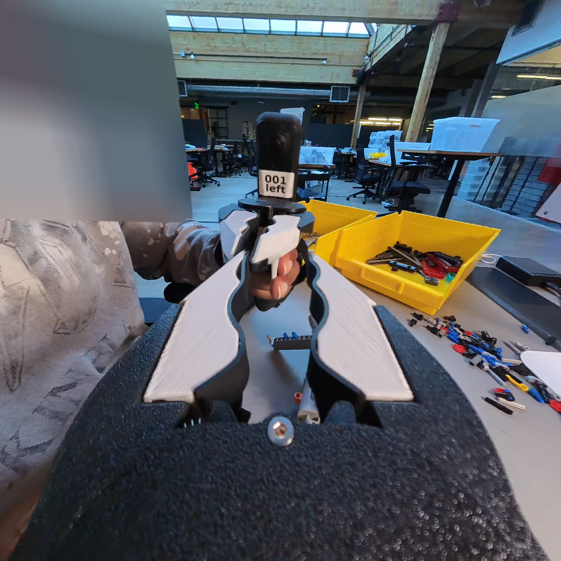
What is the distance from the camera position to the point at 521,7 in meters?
3.858

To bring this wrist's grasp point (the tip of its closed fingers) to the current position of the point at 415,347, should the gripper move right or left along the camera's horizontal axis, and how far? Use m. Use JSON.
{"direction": "right", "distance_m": 0.044}

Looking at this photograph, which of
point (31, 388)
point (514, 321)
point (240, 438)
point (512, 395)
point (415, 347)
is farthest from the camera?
point (514, 321)

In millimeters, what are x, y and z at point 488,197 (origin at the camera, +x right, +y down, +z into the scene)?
(4211, -1678, 4768)

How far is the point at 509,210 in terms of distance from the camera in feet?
14.190

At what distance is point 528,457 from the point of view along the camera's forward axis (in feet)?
0.720

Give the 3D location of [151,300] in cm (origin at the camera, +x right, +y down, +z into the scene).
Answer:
(-30.6, 4.8, 56.0)

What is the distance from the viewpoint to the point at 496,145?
4.428 m

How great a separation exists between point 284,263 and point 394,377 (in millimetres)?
145

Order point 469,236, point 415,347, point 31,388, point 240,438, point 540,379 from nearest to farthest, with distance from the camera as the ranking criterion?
point 240,438, point 415,347, point 31,388, point 540,379, point 469,236

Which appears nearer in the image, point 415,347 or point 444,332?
point 415,347

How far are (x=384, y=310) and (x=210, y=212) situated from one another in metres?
3.753

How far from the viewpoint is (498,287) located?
1.617 ft

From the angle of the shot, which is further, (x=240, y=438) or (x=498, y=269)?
(x=498, y=269)

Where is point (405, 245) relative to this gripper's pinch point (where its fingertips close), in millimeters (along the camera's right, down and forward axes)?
(338, -80, 481)

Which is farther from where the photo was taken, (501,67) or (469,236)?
(501,67)

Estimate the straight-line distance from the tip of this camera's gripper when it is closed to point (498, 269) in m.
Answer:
0.675

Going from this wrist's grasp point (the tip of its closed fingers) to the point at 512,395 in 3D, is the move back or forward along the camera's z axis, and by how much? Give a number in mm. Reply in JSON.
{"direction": "forward", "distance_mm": 112}

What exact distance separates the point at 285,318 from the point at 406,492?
345 mm

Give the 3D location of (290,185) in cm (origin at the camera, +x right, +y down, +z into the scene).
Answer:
(1.1, -10.6, 26.3)

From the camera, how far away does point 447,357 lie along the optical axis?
32.4 centimetres

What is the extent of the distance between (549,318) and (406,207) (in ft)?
11.182

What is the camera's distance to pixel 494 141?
14.668 ft

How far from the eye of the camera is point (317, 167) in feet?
8.872

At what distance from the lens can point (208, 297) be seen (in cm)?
9.8

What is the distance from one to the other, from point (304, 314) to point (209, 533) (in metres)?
0.361

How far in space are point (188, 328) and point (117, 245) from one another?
0.945 feet
